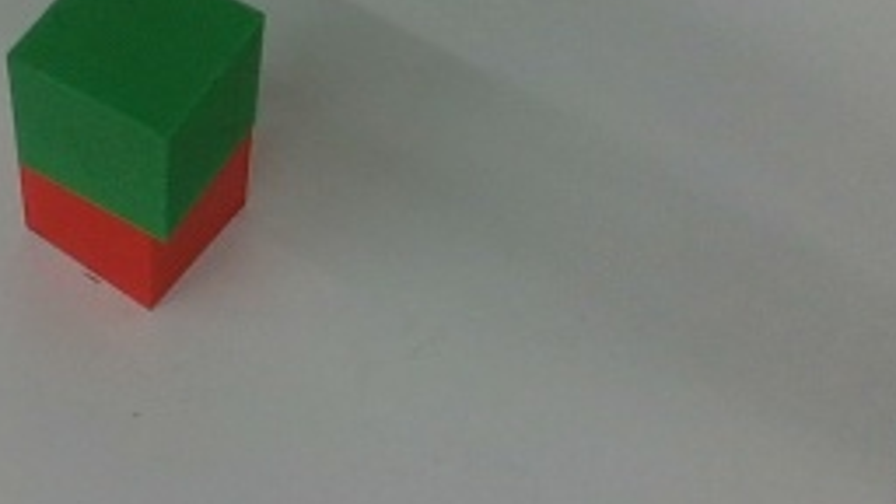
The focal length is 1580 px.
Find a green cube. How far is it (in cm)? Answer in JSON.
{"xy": [131, 64], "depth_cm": 42.1}
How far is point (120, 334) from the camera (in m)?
0.474
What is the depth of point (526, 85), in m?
0.542
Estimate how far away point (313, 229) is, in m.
0.500
